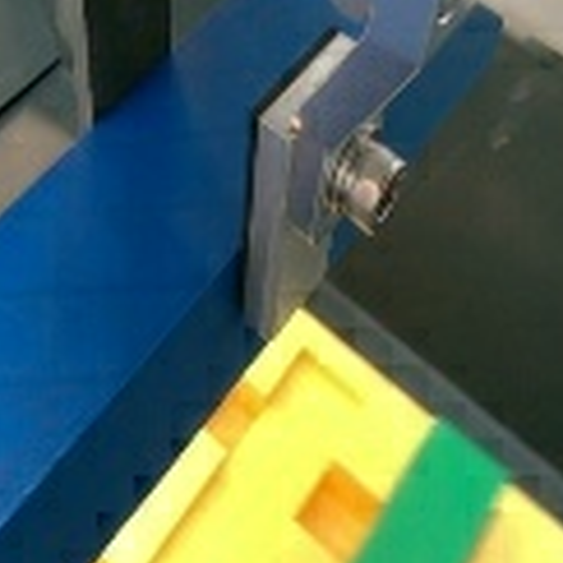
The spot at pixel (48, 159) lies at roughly 0.52 metres from the camera.
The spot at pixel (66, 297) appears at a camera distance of 0.13 metres.
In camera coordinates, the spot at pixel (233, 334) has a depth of 0.15 metres.
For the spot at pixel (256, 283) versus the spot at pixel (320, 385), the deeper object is the spot at pixel (320, 385).
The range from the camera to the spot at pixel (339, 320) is 0.47 metres.
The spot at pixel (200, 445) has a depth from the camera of 0.35 metres.
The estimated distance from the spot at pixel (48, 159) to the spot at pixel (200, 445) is 0.25 metres.
